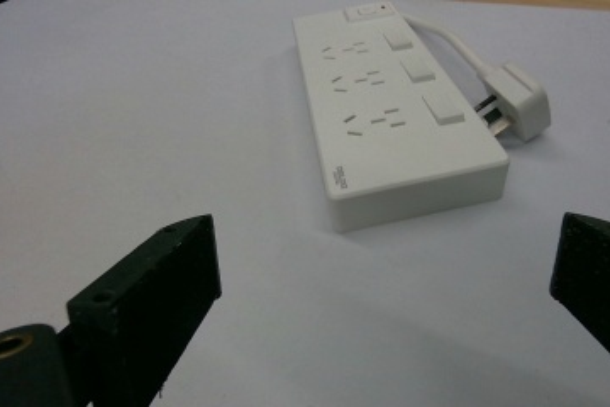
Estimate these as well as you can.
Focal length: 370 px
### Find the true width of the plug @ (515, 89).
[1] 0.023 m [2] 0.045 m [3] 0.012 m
[1]

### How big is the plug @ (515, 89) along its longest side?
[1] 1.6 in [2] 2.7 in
[1]

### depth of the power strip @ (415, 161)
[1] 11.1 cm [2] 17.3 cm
[2]

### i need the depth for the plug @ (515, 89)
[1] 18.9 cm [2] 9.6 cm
[1]

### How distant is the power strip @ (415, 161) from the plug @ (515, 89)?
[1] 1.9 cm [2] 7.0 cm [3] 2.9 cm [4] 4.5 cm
[2]

